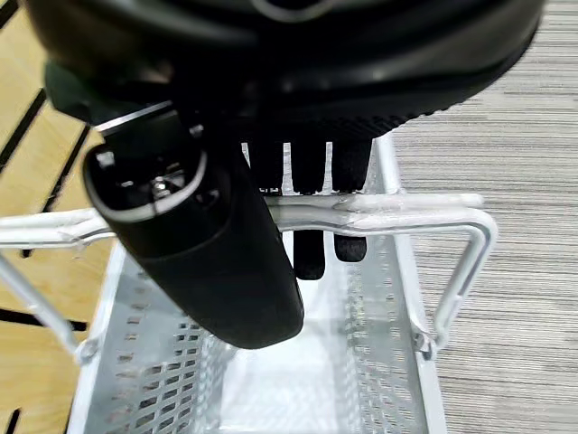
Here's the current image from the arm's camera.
Between pixel 239,292 and pixel 501,310, which is further from where the shot was taken? Reply in plain English.
=> Pixel 501,310, I'd say.
Tell me the distance between pixel 457,298 and pixel 375,97. Give it in mm. Reply in plain English.
=> About 130mm apart.
how far away is pixel 239,292 from pixel 451,199
Give it in mm. Reply in plain English.
=> I get 78mm.
Distance from camera: which is greater, pixel 457,298 or pixel 383,359? Reply in plain English.
=> Pixel 383,359 is further.
Any idea how far pixel 67,243 is from pixel 383,359? Give it in mm. Reply in plain English.
=> Approximately 266mm.
distance from camera to pixel 375,97? Give it in mm. Reply in plain English.
=> That's 52mm.
